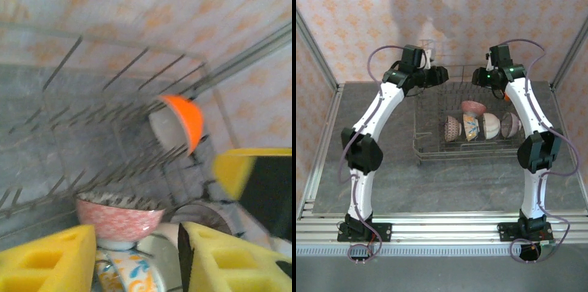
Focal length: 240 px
farthest of point (137, 115) and the pink bowl at (119, 219) ... point (137, 115)
distance camera to point (117, 251) ... 28 centimeters
measured depth of the orange bowl at (183, 122) ... 37 centimeters
point (47, 12) depth from viewpoint ... 31 centimeters
range the pink bowl at (119, 219) to the orange bowl at (183, 122) ... 18 centimeters
